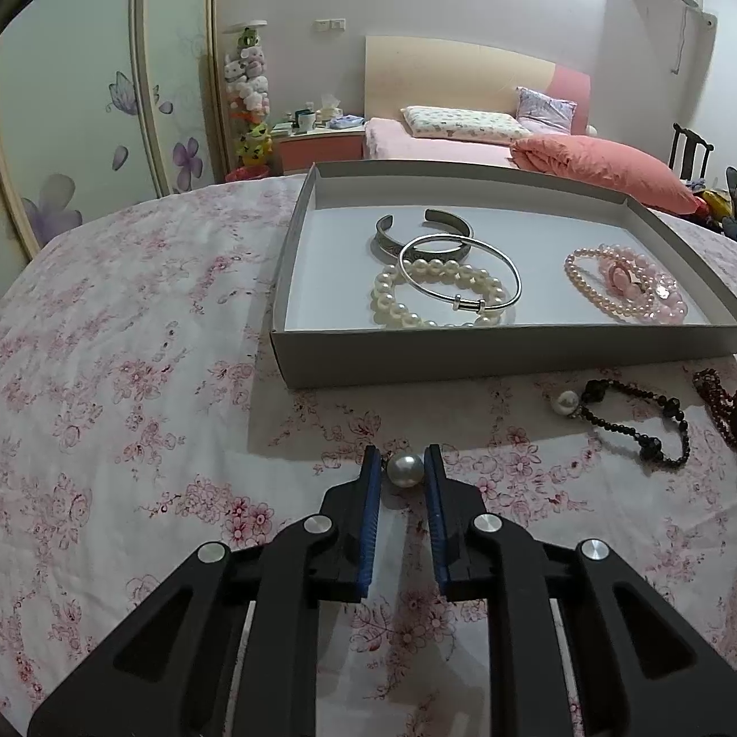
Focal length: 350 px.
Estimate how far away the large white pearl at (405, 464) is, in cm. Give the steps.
Actual size ~ 1.3 cm
Edge pixels: (405, 451), (405, 487)
Size in the image = 487 - 451 = 36 px
Distance from the camera = focal length * actual size / size in the image = 350 * 1.3 / 36 = 12.6 cm
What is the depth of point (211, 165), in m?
1.53
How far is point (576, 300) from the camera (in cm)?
20.1
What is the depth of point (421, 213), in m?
0.26
